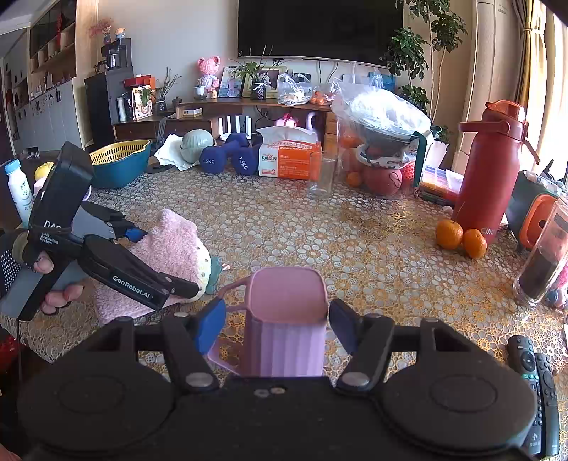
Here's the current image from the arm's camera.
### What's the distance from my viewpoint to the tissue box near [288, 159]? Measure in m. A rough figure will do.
about 0.53 m

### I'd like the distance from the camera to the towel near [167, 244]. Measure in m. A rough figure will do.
about 0.27 m

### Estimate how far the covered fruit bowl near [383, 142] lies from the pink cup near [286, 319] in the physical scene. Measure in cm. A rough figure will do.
about 44 cm

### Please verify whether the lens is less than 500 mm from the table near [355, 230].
yes

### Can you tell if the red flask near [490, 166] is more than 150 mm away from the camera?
yes

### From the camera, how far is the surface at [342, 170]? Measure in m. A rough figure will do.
about 0.57 m

